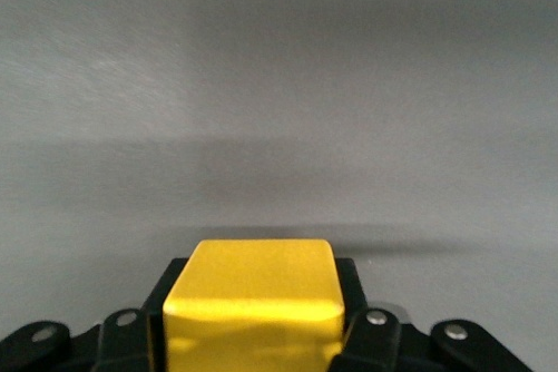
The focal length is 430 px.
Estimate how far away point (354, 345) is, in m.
0.103
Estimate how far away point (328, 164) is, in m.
0.204
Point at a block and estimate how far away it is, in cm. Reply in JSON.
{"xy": [255, 312], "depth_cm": 11.5}
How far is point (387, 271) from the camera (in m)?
0.208
